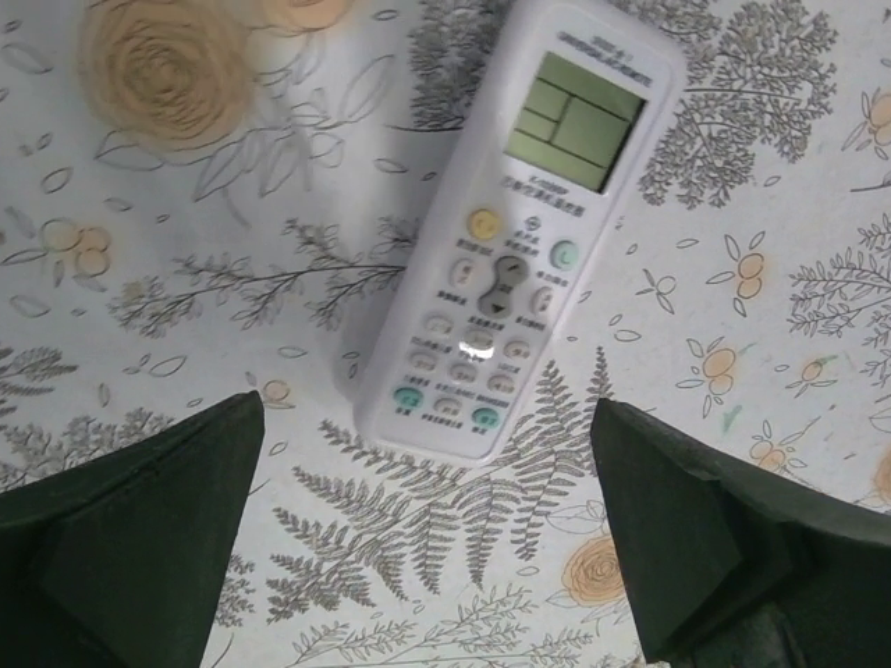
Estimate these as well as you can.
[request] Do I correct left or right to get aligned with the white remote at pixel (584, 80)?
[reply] Right.
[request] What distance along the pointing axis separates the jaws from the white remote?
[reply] 6.2 centimetres.
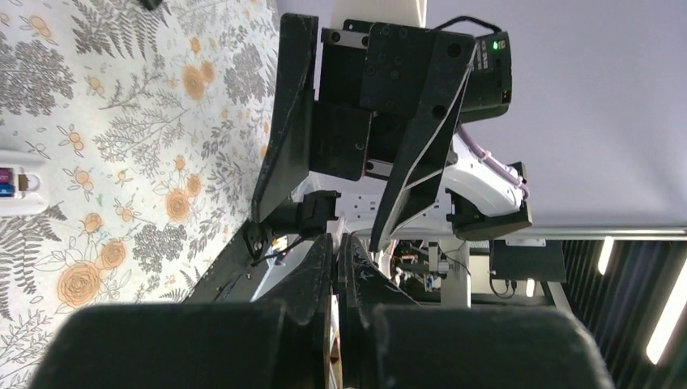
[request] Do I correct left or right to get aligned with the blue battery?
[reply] Left.
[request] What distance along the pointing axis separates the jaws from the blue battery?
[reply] 8.2 centimetres.
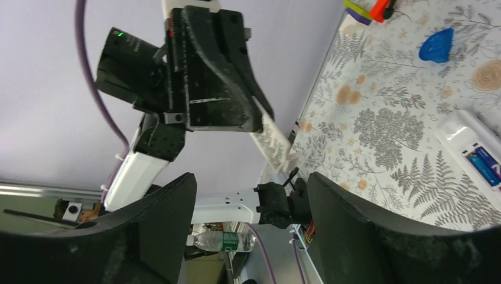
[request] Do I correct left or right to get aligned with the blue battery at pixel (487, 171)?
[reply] Right.
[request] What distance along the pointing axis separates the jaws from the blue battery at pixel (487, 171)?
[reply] 8.1 centimetres.
